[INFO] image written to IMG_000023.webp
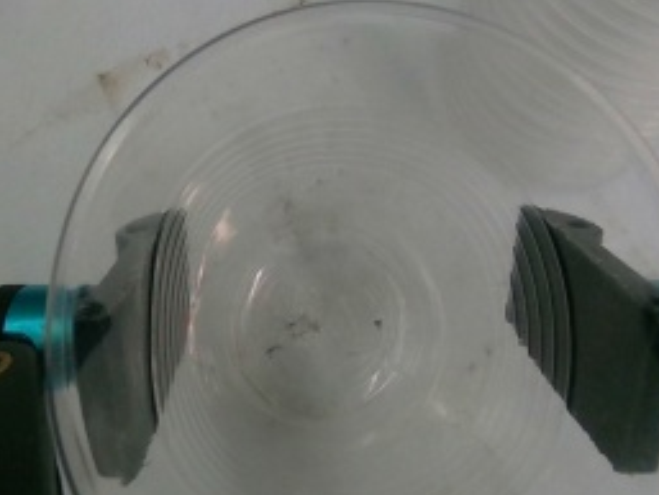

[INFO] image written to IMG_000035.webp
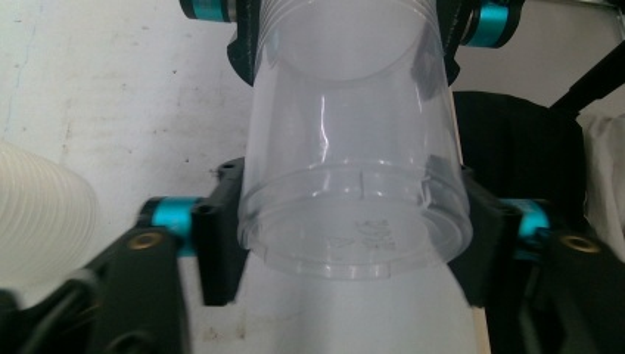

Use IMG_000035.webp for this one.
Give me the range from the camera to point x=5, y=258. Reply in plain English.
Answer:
Roughly 14.1 cm from the viewpoint.
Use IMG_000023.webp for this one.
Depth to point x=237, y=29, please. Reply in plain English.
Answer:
Its depth is about 17.5 cm.
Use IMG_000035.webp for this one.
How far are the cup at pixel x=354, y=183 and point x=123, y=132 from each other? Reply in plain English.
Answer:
20.1 cm or so.
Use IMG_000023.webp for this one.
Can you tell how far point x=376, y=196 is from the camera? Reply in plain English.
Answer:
Around 16.4 cm.
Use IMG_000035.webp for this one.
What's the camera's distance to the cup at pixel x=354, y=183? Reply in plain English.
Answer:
The camera is 6.8 cm from the cup at pixel x=354, y=183.
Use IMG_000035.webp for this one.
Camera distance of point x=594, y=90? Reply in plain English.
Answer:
Maybe 45.8 cm.
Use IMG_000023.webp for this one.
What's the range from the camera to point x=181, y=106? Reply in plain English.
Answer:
Roughly 16.6 cm.
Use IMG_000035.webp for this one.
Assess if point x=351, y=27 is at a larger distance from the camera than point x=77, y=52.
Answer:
No
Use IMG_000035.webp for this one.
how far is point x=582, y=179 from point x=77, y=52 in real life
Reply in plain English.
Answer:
About 49.2 cm.
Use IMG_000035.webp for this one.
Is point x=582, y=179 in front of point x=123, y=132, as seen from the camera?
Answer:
No
